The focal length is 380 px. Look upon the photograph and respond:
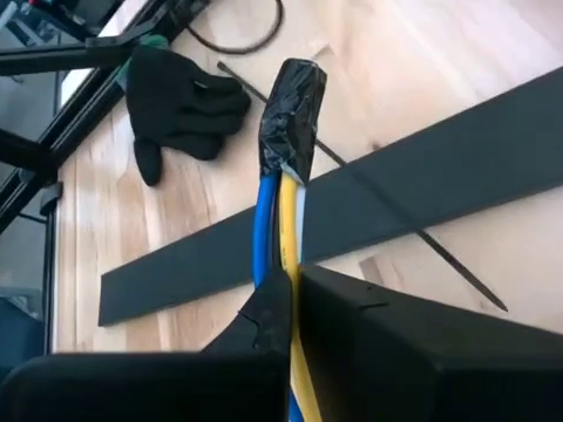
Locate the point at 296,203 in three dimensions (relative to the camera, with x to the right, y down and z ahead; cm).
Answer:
(0.4, -0.2, 10.9)

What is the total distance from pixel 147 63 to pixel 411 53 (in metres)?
0.256

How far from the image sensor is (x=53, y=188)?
497 millimetres

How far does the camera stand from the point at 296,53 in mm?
292

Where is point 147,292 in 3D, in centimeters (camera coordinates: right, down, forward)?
(-11.6, 7.0, 31.7)

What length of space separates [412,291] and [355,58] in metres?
0.156

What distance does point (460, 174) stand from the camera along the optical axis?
0.192m

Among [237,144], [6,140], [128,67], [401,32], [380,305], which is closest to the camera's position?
[380,305]

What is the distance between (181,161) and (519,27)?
262 mm

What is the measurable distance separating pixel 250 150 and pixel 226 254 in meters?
0.083

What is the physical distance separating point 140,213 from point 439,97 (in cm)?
27.8

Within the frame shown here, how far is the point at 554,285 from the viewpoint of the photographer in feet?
0.533

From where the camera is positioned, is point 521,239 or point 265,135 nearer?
point 265,135

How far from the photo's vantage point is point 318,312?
8.1cm

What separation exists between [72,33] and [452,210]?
2546mm

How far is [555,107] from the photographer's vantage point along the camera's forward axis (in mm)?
176

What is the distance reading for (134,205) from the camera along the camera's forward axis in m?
0.373

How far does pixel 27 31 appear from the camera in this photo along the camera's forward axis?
221.3 centimetres

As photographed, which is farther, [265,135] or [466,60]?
[466,60]

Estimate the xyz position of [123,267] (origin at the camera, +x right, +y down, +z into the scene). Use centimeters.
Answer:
(-15.0, 5.4, 34.9)

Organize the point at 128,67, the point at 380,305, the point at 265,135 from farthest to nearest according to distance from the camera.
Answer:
the point at 128,67, the point at 265,135, the point at 380,305

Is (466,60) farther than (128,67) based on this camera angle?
No

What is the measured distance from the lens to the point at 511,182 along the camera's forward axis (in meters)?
0.178
